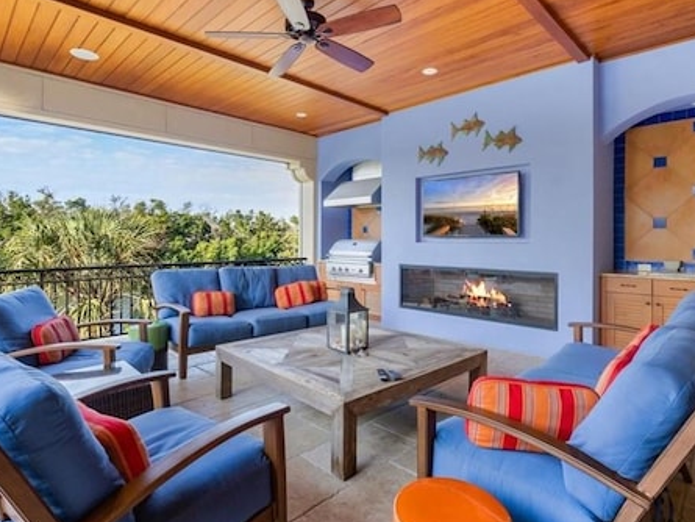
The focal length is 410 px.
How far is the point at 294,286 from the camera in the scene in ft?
15.6

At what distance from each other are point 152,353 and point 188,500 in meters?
1.96

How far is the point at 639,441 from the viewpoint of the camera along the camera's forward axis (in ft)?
3.88

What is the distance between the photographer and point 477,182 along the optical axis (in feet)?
15.6

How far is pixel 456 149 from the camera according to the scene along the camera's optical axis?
16.1ft

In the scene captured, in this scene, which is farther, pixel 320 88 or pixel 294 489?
pixel 320 88

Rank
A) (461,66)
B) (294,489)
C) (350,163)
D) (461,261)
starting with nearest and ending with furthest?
(294,489) < (461,66) < (461,261) < (350,163)

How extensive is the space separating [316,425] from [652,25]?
3.99m

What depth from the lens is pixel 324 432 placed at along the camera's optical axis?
2.69 metres

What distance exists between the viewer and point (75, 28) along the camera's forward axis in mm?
3252

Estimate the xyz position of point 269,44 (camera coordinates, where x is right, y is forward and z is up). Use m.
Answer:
(-0.69, 3.56, 1.92)

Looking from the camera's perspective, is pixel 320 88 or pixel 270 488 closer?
pixel 270 488

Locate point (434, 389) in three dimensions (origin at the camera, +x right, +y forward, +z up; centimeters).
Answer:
(69, 337, -102)

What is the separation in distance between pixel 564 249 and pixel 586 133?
112cm

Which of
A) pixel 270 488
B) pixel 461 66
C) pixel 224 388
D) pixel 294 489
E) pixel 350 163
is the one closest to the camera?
pixel 270 488

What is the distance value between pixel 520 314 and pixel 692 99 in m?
2.46

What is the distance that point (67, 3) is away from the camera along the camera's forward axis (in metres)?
2.84

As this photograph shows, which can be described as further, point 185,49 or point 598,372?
point 185,49

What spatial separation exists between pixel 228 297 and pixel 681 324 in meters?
3.63

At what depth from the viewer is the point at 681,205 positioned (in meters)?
4.15

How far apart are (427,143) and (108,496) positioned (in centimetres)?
490

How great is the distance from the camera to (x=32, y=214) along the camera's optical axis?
19.7 ft

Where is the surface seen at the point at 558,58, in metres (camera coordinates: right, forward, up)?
(2.01, 3.90, 1.94)
